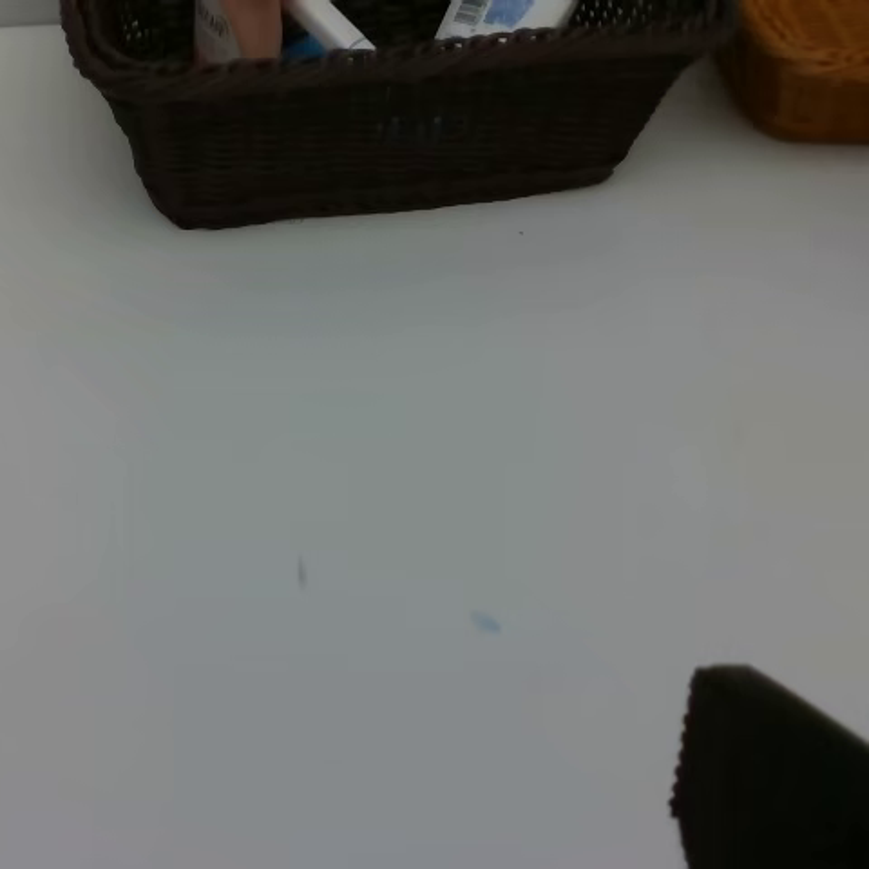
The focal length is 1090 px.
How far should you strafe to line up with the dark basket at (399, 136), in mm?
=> Right 41 mm
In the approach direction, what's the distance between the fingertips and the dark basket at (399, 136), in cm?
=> Approximately 37.9 cm
